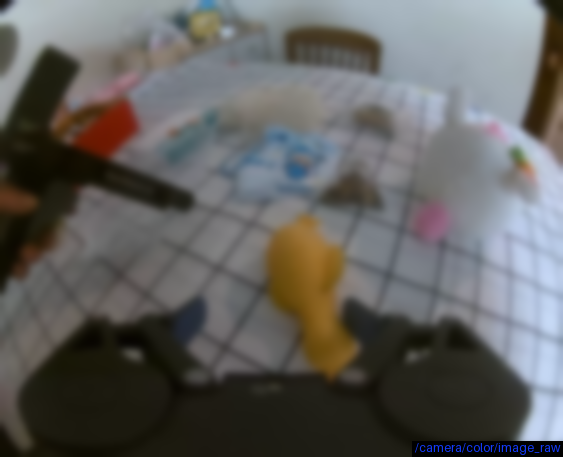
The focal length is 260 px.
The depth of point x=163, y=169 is 28.0 centimetres.
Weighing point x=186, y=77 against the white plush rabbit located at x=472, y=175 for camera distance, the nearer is the white plush rabbit located at x=472, y=175.
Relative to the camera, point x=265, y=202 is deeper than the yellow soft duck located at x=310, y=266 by 7.9 centimetres.
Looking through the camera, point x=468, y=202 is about 15.4 centimetres away.
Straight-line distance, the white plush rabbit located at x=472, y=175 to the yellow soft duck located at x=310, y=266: 13.6 centimetres.
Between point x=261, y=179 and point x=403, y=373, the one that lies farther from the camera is point x=261, y=179.
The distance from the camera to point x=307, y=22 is 86.9 centimetres.
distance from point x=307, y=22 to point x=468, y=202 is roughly 119.0 centimetres
